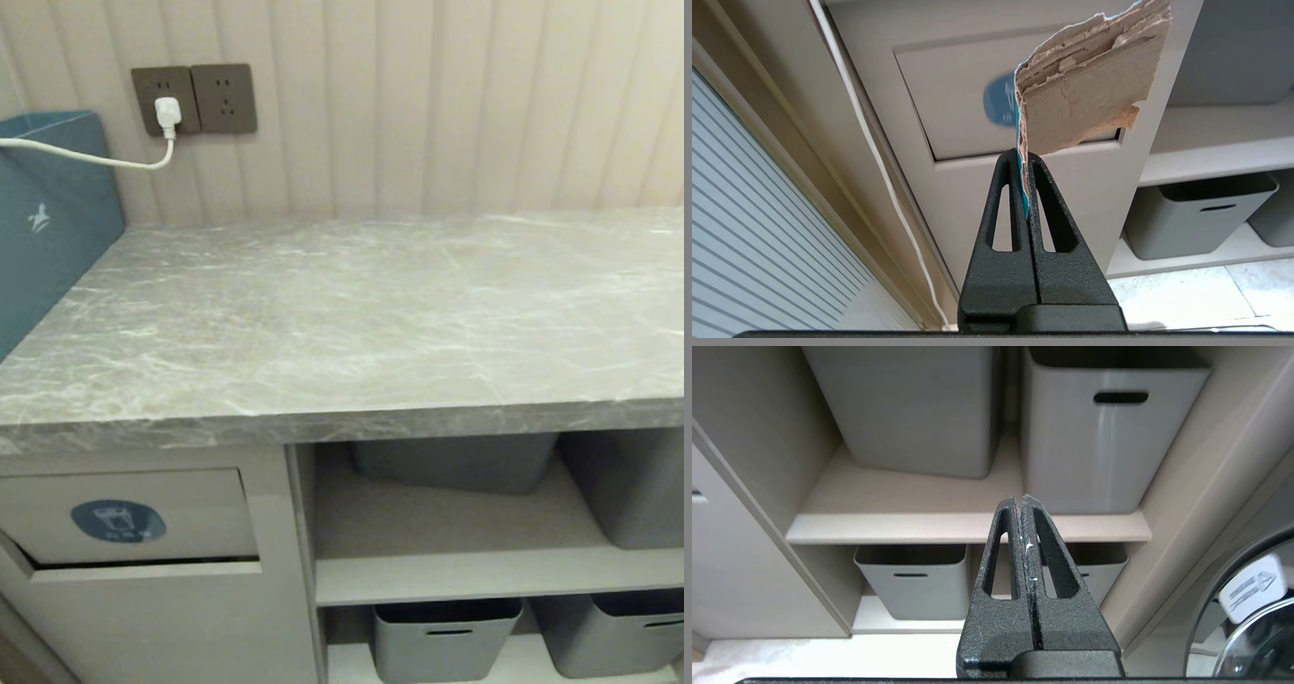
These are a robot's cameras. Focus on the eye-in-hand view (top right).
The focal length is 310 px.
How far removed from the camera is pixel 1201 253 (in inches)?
34.37

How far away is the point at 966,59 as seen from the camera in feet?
1.19

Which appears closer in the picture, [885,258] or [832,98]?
[832,98]

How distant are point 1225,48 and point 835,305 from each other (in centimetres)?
82.1

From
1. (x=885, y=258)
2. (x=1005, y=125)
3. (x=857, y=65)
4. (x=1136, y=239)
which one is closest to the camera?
(x=857, y=65)

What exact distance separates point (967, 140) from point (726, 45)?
0.29 metres

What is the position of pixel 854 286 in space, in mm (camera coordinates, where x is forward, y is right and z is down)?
(493, -225, 184)

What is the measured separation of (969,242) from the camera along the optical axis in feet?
2.23

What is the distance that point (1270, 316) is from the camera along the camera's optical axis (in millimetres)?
805

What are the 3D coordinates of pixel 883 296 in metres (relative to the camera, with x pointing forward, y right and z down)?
(0.592, -0.211, 0.242)

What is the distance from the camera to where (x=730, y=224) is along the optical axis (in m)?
0.29

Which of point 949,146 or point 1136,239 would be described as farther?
point 1136,239

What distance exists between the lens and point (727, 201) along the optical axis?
0.29m

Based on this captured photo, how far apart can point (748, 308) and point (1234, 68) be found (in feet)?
2.88

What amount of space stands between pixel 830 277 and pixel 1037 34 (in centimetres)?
42.6

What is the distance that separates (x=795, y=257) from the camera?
1.223 feet

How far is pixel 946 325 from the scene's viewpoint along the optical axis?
2.796 feet

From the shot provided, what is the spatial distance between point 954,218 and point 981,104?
0.877 ft

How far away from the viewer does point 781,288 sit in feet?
1.16

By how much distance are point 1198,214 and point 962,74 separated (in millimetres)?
640

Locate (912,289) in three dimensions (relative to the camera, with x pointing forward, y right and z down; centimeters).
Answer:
(70.9, -18.7, 27.1)

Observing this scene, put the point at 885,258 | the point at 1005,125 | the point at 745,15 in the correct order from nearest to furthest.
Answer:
the point at 745,15 < the point at 1005,125 < the point at 885,258

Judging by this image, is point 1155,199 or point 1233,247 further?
point 1233,247
